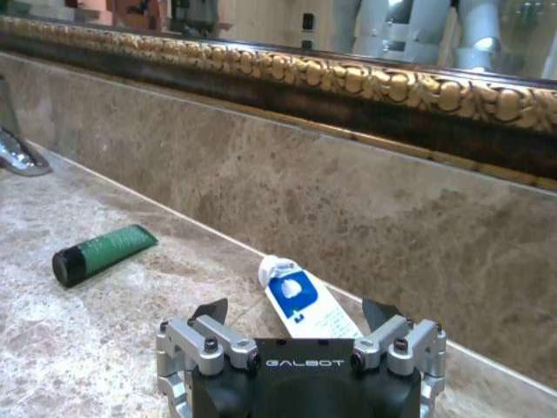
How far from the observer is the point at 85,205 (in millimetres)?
400

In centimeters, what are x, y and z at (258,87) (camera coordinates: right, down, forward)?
(-2.5, -10.5, 31.2)

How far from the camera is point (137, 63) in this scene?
15.31 inches

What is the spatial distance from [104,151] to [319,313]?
429mm

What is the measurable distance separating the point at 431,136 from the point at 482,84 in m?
0.045

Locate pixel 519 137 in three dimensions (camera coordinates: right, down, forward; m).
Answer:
(0.183, -0.045, 0.217)

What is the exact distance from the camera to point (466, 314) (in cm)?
26.1

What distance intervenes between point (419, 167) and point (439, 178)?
0.70 inches

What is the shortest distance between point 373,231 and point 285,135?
0.120 m

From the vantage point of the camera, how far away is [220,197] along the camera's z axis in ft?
1.220

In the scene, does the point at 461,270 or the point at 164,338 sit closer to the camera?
the point at 164,338

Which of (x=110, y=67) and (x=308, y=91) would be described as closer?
(x=308, y=91)

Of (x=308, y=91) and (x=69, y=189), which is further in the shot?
(x=69, y=189)

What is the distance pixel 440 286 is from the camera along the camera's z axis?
0.266 metres

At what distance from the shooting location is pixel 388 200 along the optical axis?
0.898 ft

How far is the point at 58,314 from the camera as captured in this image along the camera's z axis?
0.239 meters

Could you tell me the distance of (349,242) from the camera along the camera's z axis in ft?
0.984

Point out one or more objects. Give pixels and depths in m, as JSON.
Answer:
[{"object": "black cap", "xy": [70, 266], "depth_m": 0.261}, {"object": "blue-white tube", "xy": [300, 300], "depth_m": 0.243}]
